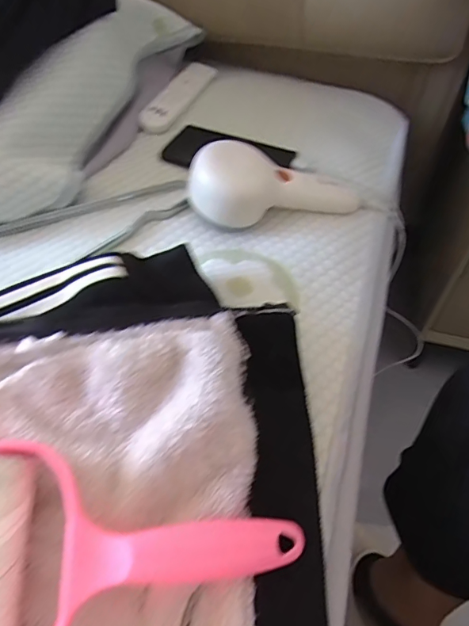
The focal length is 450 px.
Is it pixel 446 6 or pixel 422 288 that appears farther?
pixel 422 288

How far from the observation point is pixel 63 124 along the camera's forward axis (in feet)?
1.536

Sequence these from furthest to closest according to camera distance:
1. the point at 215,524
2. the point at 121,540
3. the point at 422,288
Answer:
the point at 422,288 > the point at 215,524 > the point at 121,540

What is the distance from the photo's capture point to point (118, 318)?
0.292 meters

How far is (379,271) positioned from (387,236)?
0.060 metres

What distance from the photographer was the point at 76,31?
48.2 cm

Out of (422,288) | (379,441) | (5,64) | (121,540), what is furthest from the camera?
(422,288)

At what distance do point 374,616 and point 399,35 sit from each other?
73.6 cm

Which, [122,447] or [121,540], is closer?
[121,540]

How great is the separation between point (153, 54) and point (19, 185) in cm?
30.3

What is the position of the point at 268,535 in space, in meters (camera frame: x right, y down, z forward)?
(0.019, 0.125, 0.251)

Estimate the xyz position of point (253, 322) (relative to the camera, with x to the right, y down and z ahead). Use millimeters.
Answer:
(13, 6, 317)

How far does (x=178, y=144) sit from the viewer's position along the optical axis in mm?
514

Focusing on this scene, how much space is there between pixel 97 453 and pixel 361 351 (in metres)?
0.218

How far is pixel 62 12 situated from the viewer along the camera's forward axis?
46.0 cm

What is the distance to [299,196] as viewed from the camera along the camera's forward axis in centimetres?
43.6

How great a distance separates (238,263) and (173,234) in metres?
0.072

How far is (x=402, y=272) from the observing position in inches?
43.51

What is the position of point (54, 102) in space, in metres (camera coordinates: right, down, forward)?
(-0.185, -0.216, 0.458)

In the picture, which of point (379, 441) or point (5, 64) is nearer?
point (5, 64)

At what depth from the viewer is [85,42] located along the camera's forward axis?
0.485m

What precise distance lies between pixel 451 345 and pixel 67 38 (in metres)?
0.720

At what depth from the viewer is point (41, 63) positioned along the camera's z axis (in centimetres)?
45.2
